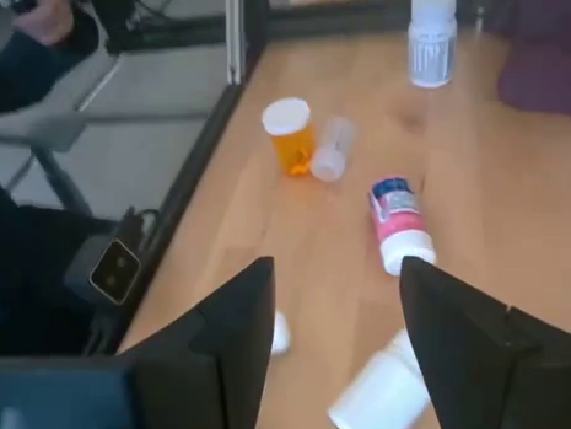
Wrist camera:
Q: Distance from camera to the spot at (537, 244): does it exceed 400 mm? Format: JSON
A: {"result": false}
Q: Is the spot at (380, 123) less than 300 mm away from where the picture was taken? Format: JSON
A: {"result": false}
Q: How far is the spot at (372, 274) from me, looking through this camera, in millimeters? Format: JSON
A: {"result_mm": 310}
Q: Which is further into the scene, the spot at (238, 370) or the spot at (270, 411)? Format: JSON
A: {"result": "spot at (270, 411)"}
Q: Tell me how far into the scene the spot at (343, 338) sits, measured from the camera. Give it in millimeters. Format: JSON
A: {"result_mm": 283}
